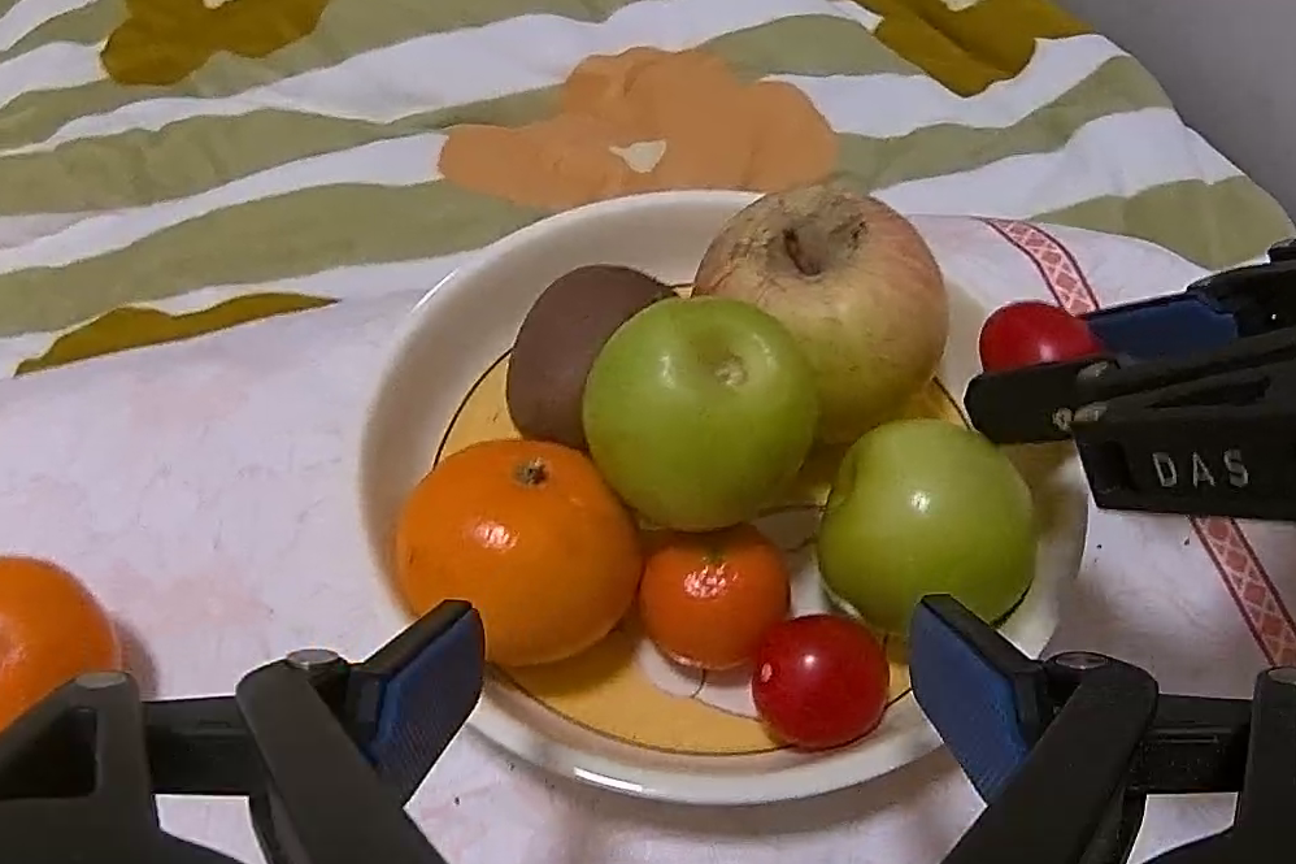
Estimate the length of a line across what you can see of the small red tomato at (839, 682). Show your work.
Actual size: about 3.3 cm
Opposite edges: (751, 682), (890, 682)
Size in pixels = 890 - 751 = 139 px
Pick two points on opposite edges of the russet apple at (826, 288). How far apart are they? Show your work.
Actual size: about 7.1 cm
Opposite edges: (754, 201), (915, 395)
Size in pixels = sqrt((915 - 754)^2 + (395 - 201)^2) = 252 px
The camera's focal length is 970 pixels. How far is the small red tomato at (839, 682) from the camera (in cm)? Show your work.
Distance = focal length * actual size / size in pixels = 970 * 3.3 / 139 = 23.0 cm
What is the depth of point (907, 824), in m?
0.222
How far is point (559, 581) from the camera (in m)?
0.216
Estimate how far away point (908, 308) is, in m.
0.250
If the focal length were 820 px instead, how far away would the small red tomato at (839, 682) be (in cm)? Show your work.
Distance = focal length * actual size / size in pixels = 820 * 3.3 / 139 = 19.5 cm
